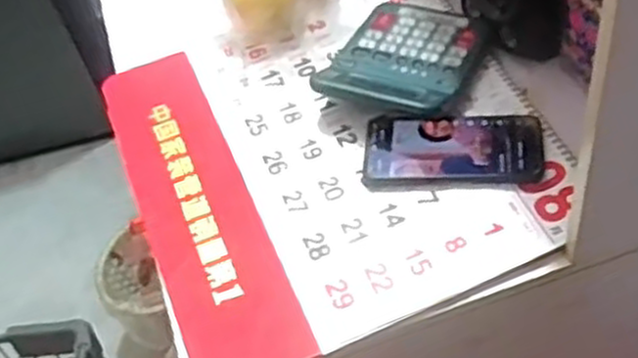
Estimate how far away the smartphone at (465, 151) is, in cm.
74.3
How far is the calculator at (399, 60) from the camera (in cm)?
80.0
